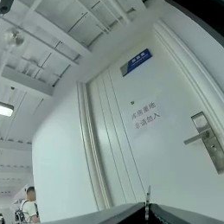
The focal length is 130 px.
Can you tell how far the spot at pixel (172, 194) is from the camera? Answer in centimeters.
55.0 cm

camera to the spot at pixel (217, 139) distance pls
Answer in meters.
0.481 m

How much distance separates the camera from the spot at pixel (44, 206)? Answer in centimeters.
143.8 cm

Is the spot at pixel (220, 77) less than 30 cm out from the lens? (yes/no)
no

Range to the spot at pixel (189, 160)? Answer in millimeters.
557 mm

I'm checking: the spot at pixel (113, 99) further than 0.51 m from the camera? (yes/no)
yes

